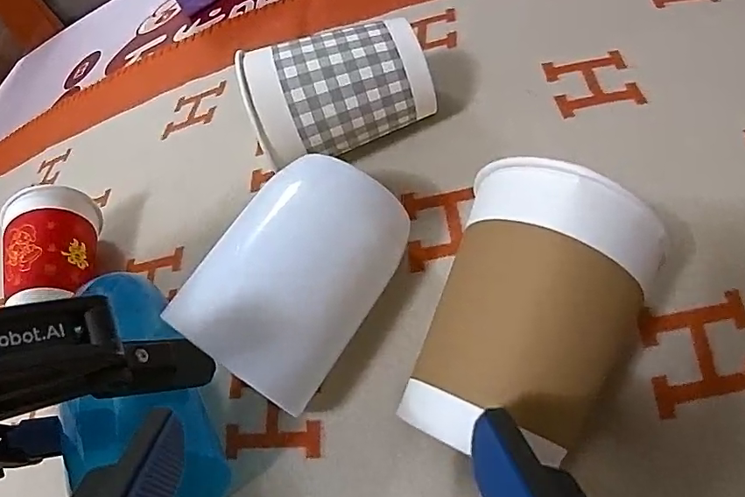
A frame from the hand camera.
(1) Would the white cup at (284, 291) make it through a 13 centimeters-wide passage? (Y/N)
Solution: Y.
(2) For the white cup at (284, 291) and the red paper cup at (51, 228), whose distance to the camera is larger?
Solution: The red paper cup.
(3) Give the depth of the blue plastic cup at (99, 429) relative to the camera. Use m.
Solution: ~0.176 meters.
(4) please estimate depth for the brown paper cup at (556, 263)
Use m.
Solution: ~0.136 meters.
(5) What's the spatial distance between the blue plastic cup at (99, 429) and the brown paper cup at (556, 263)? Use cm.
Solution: ~16.1 centimeters.
